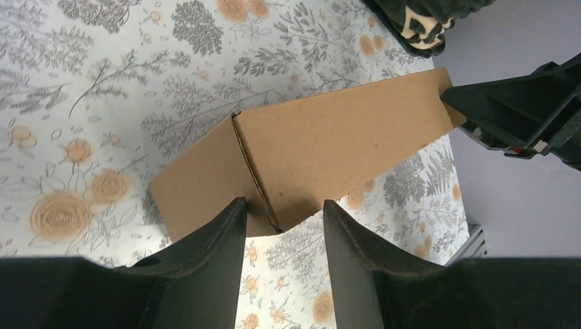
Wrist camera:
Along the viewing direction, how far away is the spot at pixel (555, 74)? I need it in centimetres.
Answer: 23.9cm
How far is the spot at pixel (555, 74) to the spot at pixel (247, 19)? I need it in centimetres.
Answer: 32.2cm
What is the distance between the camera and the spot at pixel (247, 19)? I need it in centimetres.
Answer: 37.0cm
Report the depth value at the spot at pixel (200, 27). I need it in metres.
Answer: 0.330m
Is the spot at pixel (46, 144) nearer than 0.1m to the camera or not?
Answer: No
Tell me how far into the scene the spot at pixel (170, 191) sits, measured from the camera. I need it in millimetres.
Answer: 229mm
